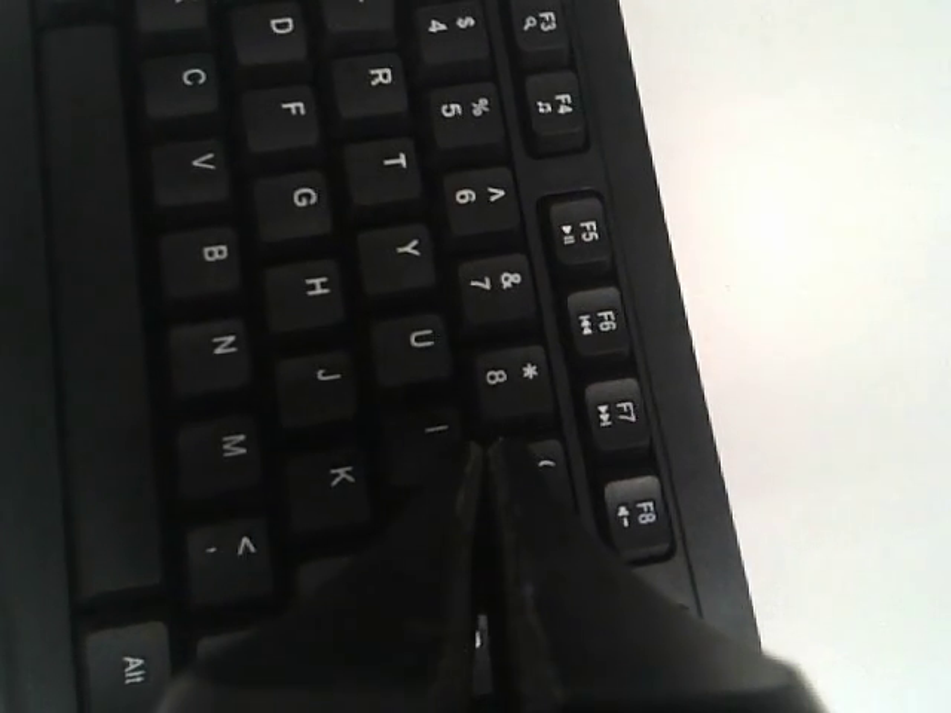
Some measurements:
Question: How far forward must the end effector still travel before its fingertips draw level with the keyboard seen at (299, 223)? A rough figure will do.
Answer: about 4 centimetres

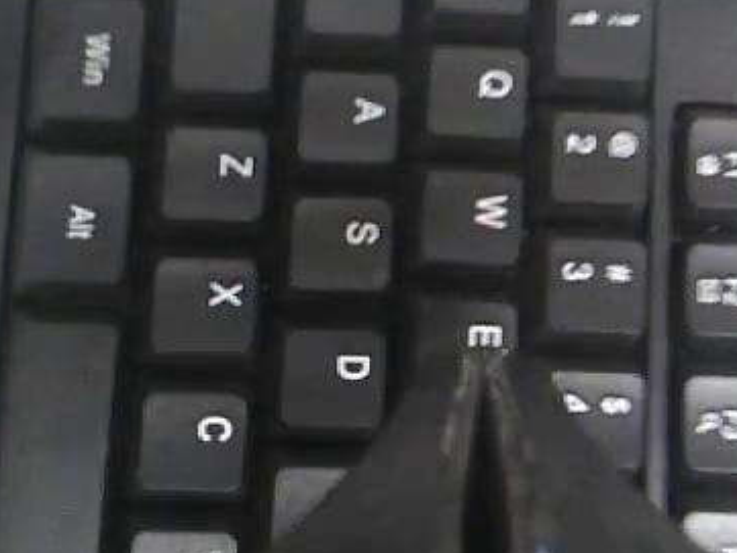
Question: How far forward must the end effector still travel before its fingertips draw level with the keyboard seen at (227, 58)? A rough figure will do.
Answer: about 5 centimetres

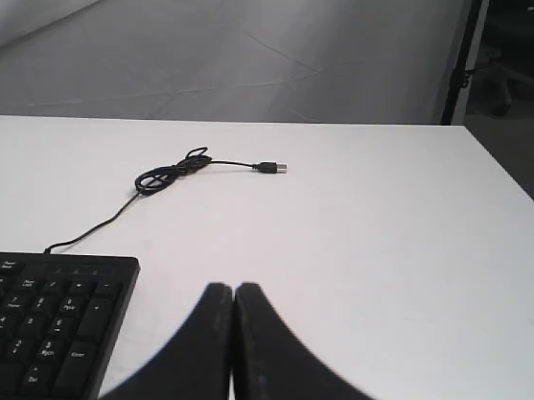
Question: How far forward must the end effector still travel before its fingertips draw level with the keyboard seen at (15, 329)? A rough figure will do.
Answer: about 16 centimetres

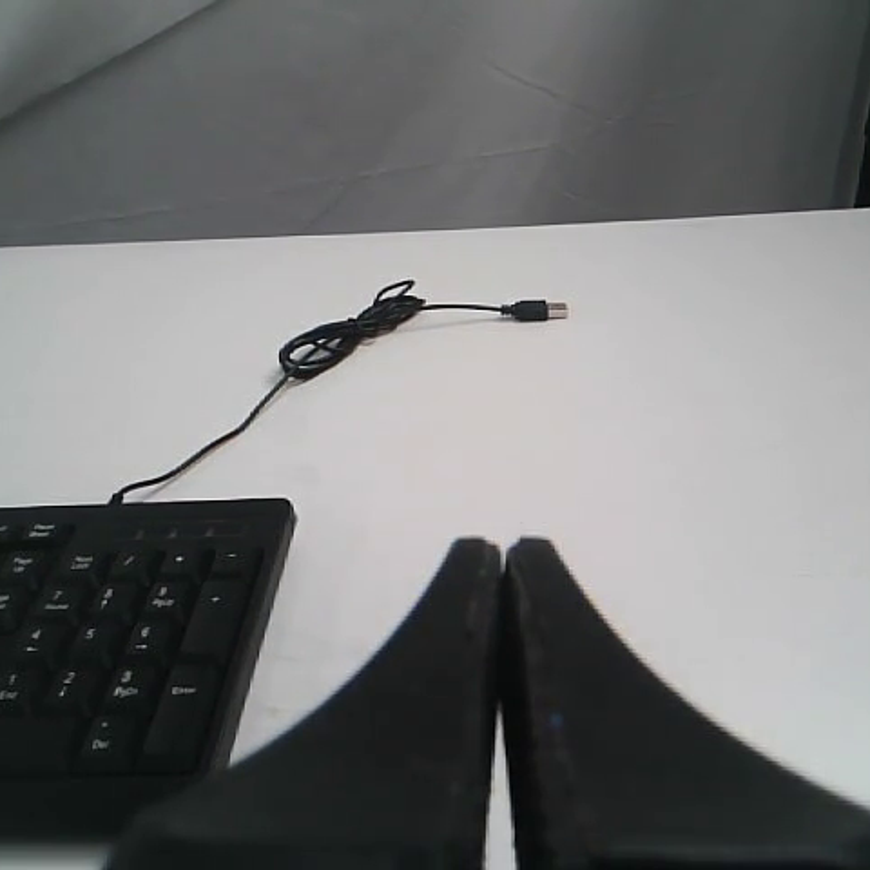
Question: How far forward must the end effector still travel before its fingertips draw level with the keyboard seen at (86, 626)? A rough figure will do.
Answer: about 16 centimetres

